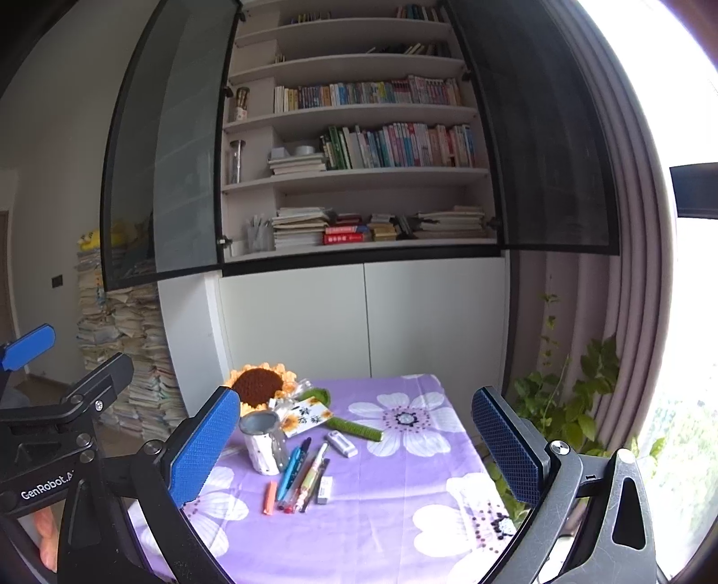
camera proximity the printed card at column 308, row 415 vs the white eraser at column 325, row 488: the white eraser
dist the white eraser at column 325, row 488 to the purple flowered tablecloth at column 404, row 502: 12.1 cm
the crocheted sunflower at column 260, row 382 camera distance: 59.5 cm
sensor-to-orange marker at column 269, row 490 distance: 34.3 cm
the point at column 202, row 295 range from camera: 84.1 cm
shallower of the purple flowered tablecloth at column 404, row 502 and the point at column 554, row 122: the purple flowered tablecloth at column 404, row 502
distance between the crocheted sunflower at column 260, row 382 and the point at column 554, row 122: 102.6 cm
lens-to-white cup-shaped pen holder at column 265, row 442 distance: 37.7 cm
